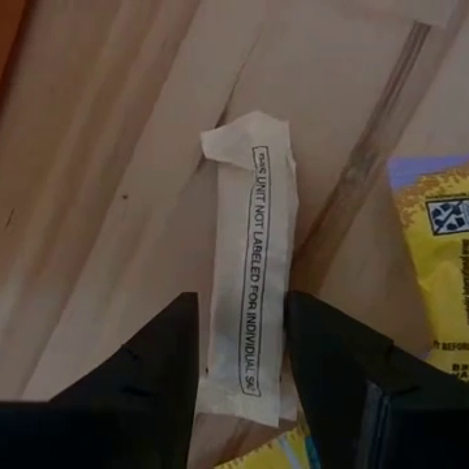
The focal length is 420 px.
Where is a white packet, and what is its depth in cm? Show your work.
Location: (249, 145)
Endpoints: (247, 417), (250, 113)
Span in pixels = √((250 - 247)² + (417 - 113)²) = 304 px
Actual span ≈ 8.5 cm
Distance = focal length · actual span / span in pixels = 420 · 8.5 / 304 = 11.7 cm
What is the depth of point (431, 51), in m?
0.11
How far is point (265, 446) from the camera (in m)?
0.11
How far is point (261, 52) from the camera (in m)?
0.12
